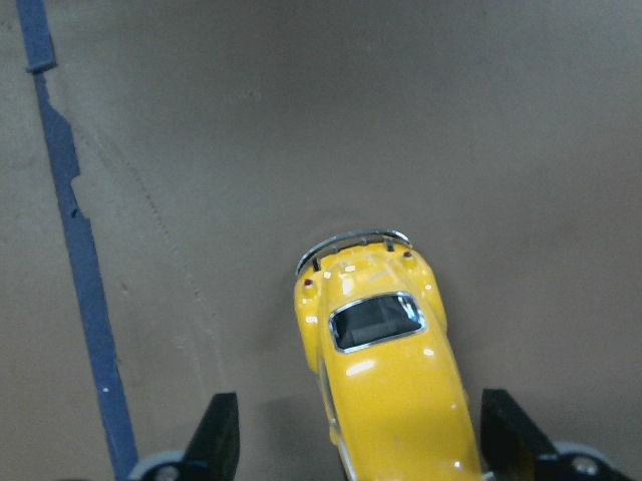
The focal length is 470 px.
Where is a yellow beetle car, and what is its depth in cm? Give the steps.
Position in the image: (371, 316)
Edge pixels: (319, 380), (449, 347)
Size in pixels = √((449 - 319)² + (380 - 347)²) = 134 px
Physical size ≈ 4.0 cm
Distance = focal length × physical size / size in pixels = 470 × 4.0 / 134 = 14.0 cm
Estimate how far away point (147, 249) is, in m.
0.172
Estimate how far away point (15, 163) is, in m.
0.173
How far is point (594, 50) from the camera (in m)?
0.173
